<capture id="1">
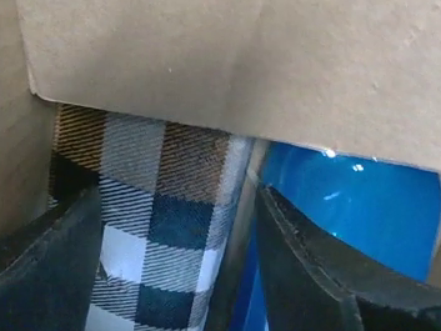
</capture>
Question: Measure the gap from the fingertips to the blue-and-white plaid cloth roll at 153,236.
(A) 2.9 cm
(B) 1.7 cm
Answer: B

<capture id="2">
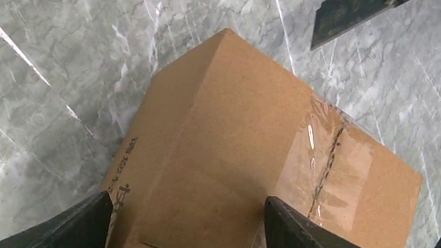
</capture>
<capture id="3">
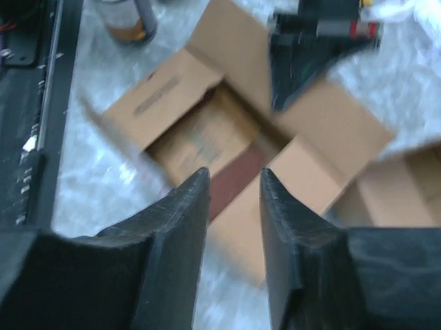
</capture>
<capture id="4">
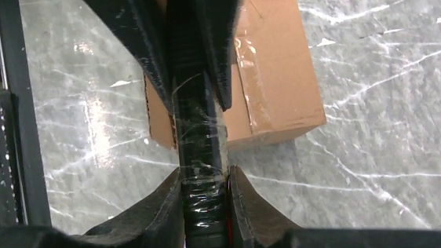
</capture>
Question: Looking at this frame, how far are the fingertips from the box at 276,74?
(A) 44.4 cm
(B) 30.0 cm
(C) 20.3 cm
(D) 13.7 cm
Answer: C

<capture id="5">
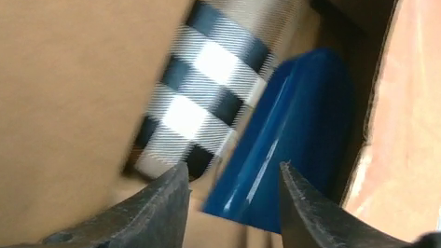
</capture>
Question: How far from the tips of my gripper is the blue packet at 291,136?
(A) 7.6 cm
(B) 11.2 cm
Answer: A

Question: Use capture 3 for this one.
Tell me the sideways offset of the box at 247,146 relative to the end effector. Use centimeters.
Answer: right 0.7 cm

